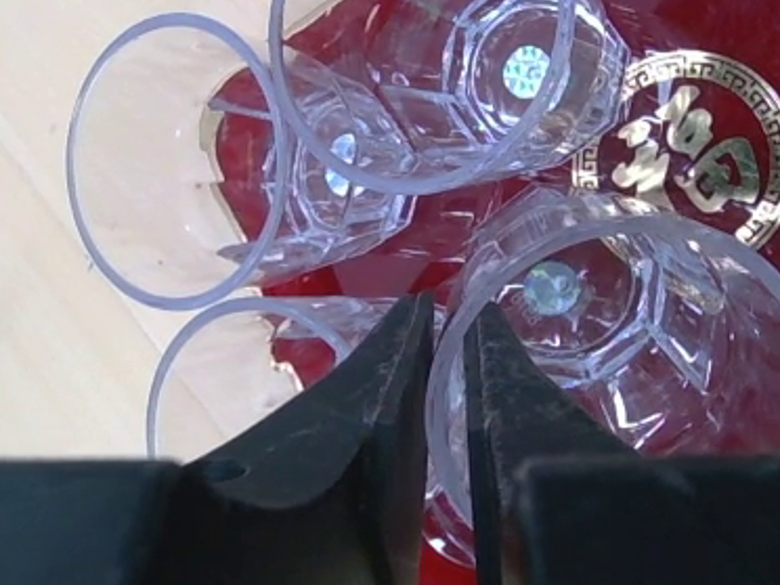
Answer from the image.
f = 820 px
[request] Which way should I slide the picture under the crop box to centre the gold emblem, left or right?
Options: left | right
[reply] left
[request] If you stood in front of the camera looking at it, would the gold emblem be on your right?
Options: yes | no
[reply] no
